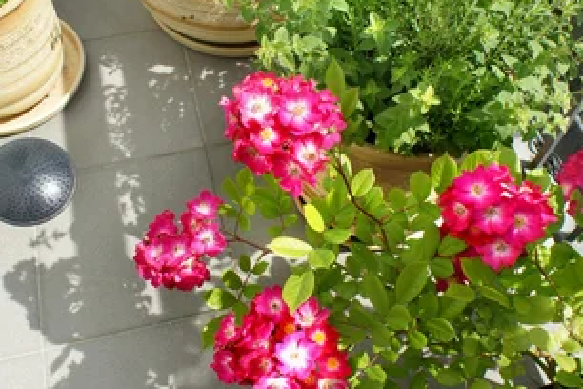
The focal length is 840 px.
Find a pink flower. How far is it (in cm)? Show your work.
Position in the image: (282, 128)
Endpoints: (233, 90), (326, 163)
Size in the image = sqrt((326 - 233)**2 + (163 - 90)**2) = 118 px
Real size ~ 11.2 cm
Depth = focal length * real size / size in the image = 840 * 11.2 / 118 = 79.7 cm
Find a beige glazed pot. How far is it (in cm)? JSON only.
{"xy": [193, 16], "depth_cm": 128.1}
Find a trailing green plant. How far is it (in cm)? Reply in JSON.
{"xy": [441, 8], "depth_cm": 95.7}
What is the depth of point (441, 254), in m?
0.787
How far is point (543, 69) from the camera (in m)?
0.959
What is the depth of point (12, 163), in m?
1.002
